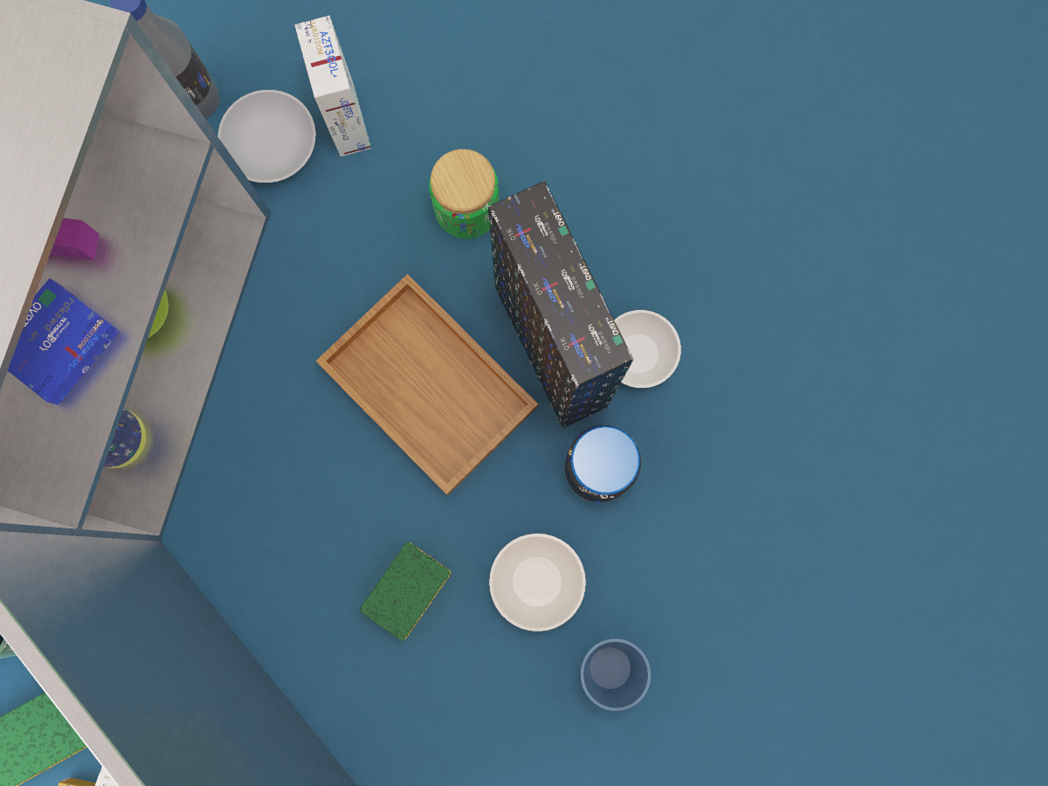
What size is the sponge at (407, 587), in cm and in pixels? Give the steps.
Real size ≈ 9.0 cm
Opposite edges: (380, 626), (429, 556)
Size in pixels = √((429 - 380)² + (626 - 556)²) = 85 px
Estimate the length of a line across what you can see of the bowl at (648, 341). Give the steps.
Real size ≈ 8.5 cm
Opposite edges: (644, 310), (654, 385)
Size in pixels = √((654 - 644)² + (385 - 310)²) = 76 px
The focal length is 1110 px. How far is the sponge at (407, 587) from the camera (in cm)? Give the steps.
Depth = focal length × real size / size in pixels = 1110 × 9.0 / 85 = 117.5 cm
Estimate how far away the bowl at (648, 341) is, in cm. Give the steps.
Depth = focal length × real size / size in pixels = 1110 × 8.5 / 76 = 124.1 cm
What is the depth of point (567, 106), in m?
1.307
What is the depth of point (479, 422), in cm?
124.6
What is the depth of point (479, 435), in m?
1.244
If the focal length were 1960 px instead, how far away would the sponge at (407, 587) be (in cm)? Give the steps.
Depth = focal length × real size / size in pixels = 1960 × 9.0 / 85 = 207.5 cm
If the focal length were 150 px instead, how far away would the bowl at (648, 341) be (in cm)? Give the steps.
Depth = focal length × real size / size in pixels = 150 × 8.5 / 76 = 16.8 cm
